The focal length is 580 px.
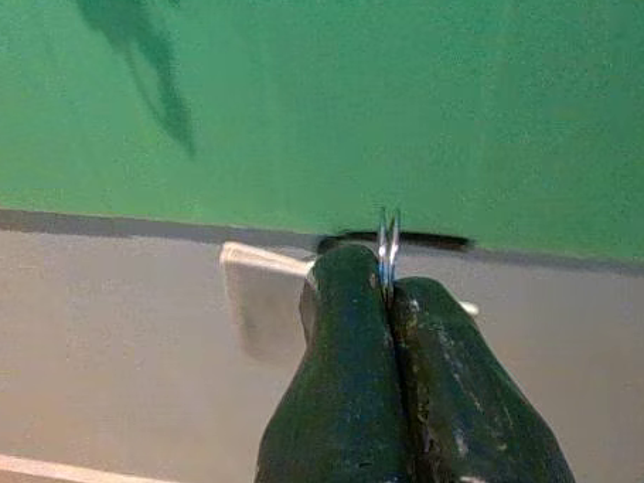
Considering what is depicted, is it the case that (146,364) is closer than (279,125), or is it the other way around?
(279,125)

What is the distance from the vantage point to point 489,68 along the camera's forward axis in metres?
0.269

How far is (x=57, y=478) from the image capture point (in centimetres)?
79.4

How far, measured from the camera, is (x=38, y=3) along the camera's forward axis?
30.6 cm

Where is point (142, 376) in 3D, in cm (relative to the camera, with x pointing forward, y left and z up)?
(55.0, 17.0, -12.8)

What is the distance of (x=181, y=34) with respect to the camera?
0.973ft

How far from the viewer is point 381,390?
0.065m

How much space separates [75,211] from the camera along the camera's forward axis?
0.405m

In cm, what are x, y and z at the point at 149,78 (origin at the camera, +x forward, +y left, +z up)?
(31.9, 9.4, 8.9)

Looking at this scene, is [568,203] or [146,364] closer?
[568,203]

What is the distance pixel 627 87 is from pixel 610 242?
0.095 m

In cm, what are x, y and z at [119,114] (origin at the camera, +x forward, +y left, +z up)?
(34.0, 11.7, 7.4)

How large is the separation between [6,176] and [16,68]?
0.091m

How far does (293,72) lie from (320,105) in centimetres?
2.2

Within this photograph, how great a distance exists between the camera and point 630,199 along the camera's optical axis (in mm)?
296

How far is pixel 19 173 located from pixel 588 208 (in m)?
0.358

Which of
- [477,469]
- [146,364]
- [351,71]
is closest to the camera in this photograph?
[477,469]

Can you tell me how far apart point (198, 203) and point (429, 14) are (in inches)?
7.34

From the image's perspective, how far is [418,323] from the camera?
0.077m

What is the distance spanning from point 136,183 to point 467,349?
335 mm

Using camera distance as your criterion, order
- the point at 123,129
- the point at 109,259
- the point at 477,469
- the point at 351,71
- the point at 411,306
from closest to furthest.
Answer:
1. the point at 477,469
2. the point at 411,306
3. the point at 351,71
4. the point at 123,129
5. the point at 109,259

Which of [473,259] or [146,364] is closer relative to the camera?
[473,259]

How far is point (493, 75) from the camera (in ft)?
0.888
